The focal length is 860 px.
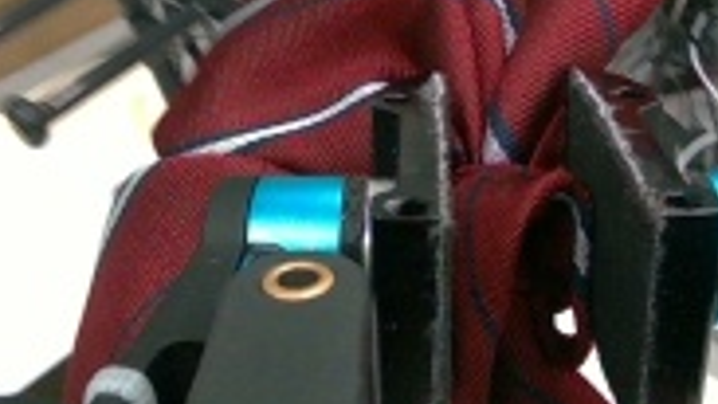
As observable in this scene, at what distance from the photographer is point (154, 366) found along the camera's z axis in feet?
0.236

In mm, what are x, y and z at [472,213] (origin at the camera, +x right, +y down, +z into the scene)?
(13, 1, 99)

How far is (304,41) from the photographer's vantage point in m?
0.134

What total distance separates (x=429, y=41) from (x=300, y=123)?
0.023 m

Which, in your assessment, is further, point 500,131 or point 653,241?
point 500,131

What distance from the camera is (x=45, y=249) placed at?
1.441 feet

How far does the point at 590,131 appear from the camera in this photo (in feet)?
0.328

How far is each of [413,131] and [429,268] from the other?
0.020m

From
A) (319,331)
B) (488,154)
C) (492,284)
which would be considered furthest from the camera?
(488,154)

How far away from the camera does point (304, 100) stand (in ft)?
0.429

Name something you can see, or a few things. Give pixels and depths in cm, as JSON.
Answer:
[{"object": "bunched dark red striped necktie", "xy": [374, 13], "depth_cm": 12.9}]

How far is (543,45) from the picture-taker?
127 millimetres

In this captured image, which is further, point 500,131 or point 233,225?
point 500,131

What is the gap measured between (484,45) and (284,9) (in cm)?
3.4

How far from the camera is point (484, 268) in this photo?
94 millimetres

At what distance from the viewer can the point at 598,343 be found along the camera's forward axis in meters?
0.094

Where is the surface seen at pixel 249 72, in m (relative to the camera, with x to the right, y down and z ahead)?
(-0.017, -0.021, 0.136)
